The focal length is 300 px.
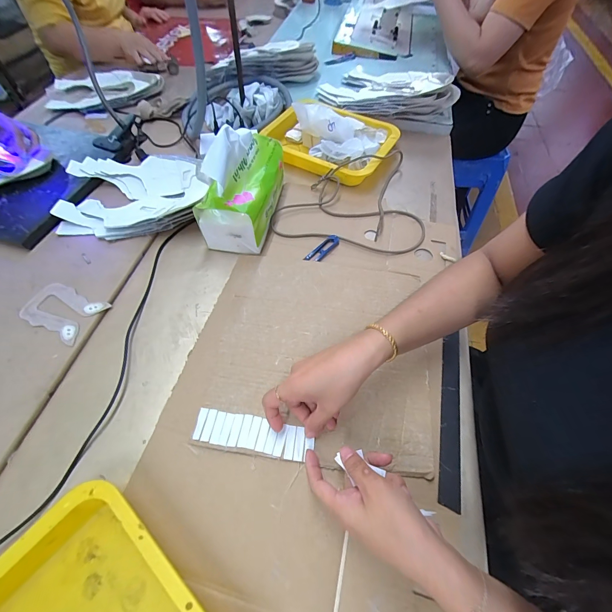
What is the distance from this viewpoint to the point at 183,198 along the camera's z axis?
0.535 metres

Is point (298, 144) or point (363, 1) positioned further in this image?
point (363, 1)

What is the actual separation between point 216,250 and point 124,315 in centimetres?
17.2

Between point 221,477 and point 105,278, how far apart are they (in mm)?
354

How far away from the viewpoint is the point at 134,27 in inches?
42.91

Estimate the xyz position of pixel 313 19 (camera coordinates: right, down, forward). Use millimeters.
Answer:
(26, -954, 1006)

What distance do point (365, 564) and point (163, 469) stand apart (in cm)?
23.3

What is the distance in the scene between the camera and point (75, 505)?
289 millimetres

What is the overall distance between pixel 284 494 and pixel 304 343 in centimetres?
17.8

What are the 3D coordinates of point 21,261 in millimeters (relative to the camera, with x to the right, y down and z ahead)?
(-455, -71, 484)

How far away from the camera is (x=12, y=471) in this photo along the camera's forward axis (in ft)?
1.121

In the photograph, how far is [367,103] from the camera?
0.668 meters

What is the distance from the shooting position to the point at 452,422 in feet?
1.197

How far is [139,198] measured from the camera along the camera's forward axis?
0.563m

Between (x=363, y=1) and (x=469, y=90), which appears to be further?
(x=363, y=1)

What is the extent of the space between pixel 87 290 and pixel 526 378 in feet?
1.831

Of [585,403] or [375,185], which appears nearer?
[585,403]

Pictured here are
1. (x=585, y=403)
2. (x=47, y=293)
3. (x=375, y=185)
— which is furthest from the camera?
(x=375, y=185)

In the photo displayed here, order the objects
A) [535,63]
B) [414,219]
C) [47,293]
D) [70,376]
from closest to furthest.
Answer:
[70,376] < [47,293] < [414,219] < [535,63]

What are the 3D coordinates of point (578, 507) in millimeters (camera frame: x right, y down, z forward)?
(154, 114, 171)

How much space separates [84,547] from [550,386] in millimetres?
442

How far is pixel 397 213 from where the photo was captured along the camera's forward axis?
1.829 feet

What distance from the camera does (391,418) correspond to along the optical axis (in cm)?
36.5
